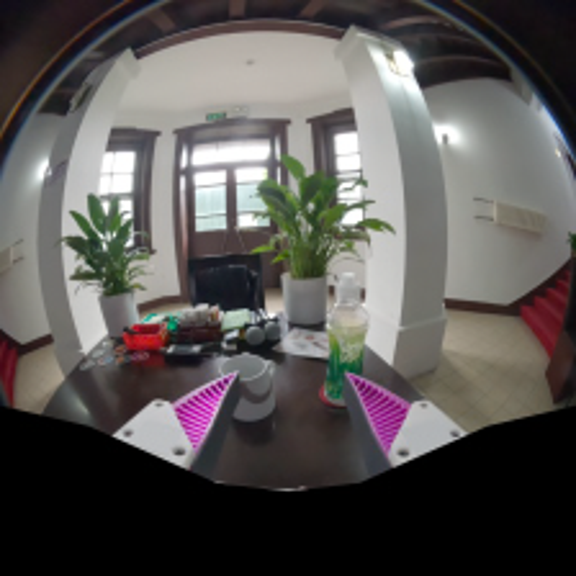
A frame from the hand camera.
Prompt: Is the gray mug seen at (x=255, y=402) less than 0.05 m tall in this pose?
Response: no

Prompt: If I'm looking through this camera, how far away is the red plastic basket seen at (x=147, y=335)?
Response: 0.55 m

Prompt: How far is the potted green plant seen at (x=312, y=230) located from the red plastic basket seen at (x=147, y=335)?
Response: 0.61 m

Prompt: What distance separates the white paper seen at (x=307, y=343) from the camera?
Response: 0.61 m

